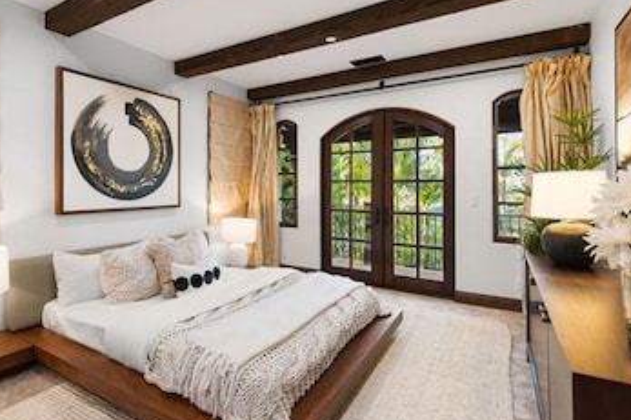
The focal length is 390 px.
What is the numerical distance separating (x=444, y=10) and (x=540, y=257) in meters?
1.71

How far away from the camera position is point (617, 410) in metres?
1.03

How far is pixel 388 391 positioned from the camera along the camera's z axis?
2.36m

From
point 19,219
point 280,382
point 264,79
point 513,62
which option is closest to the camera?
point 280,382

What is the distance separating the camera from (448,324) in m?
3.41

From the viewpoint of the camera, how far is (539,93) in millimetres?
3395

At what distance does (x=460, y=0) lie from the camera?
241 cm

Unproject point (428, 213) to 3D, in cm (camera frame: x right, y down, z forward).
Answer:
(118, 1, 428)

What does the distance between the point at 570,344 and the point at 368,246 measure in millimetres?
3397

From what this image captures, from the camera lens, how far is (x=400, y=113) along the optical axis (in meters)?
4.30

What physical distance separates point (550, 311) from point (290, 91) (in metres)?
3.73

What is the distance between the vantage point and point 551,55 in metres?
3.50

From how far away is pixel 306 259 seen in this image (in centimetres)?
496

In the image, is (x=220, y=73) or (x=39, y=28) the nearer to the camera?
(x=39, y=28)

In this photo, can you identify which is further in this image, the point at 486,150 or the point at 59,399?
the point at 486,150

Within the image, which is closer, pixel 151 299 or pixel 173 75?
pixel 151 299

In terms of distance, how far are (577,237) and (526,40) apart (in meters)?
1.96

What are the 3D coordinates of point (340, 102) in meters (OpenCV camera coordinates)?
(0.27, -1.31, 4.60)

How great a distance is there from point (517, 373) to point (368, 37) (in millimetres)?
2785

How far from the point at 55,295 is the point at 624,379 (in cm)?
321

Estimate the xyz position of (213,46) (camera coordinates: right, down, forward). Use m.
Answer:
(-0.96, -1.53, 3.46)

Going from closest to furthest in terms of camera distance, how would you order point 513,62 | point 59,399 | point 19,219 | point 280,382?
point 280,382, point 59,399, point 19,219, point 513,62

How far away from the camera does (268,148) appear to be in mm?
4813
